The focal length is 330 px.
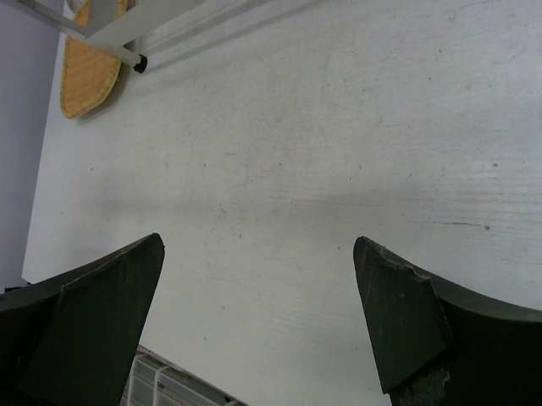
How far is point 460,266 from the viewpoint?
0.611 feet

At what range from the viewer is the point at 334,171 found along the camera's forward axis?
244mm

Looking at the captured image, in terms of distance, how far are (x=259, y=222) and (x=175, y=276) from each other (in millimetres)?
123

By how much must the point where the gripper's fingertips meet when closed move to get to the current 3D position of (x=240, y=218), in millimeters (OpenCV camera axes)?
(-21, -7, 148)

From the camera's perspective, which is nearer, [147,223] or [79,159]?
[147,223]

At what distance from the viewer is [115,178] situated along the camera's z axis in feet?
1.48

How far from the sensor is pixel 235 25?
332 millimetres

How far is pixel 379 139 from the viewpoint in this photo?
22.5 centimetres

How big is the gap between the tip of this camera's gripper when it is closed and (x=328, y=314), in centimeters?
11.2

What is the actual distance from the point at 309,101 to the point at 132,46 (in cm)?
33.6

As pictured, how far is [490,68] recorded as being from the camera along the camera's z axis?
0.618ft

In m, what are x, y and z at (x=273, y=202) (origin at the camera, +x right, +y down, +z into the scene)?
(0.001, -0.004, 0.276)

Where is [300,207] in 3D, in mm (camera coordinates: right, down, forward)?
(22, 0, 259)

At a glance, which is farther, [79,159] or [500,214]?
[79,159]

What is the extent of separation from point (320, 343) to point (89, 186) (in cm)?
43.3

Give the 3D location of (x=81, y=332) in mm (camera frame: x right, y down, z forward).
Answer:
(-51, 33, 87)

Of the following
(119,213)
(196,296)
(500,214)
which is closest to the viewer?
(500,214)

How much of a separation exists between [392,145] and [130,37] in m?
0.31

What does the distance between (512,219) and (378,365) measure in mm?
117

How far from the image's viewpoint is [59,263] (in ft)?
1.77

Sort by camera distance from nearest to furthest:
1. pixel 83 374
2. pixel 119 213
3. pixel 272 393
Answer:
pixel 83 374 → pixel 272 393 → pixel 119 213

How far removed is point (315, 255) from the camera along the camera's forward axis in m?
0.24

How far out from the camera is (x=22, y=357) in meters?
0.07

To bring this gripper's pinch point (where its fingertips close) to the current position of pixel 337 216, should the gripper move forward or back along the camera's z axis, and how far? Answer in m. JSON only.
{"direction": "forward", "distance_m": 0.088}

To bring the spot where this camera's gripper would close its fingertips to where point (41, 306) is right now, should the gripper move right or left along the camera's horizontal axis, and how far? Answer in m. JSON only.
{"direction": "left", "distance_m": 0.044}

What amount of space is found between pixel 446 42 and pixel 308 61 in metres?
0.10

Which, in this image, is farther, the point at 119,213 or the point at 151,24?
the point at 119,213
